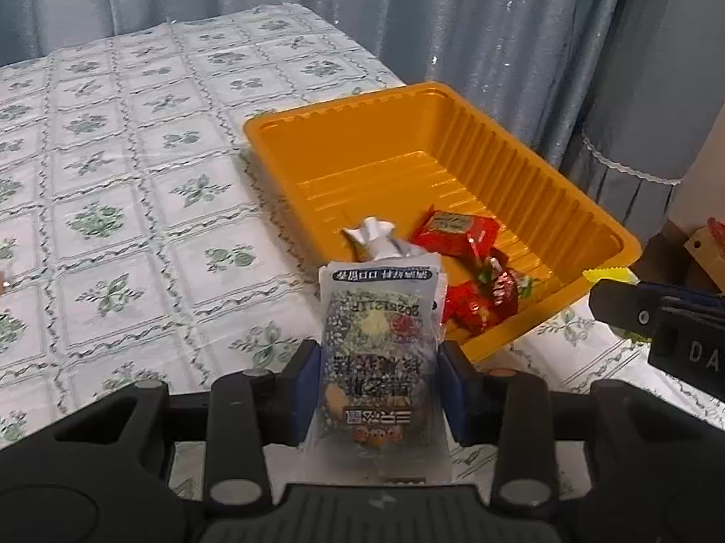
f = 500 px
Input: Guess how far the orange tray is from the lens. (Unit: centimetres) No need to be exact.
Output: 49
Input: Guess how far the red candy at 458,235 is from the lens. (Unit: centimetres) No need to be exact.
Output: 38
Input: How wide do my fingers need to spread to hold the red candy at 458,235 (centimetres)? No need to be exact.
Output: 3
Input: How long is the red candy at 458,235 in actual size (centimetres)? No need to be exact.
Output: 6
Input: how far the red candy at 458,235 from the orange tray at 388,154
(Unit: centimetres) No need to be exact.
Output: 15
